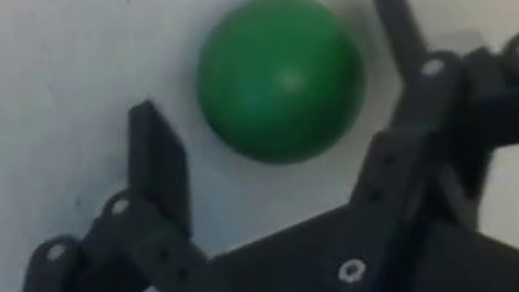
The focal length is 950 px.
Q1. How wide does the ball measure? Give it in cm.
A1. 4.2

Q2. I want to know how far the ball is from the camera. Give it in cm.
A2. 23.1

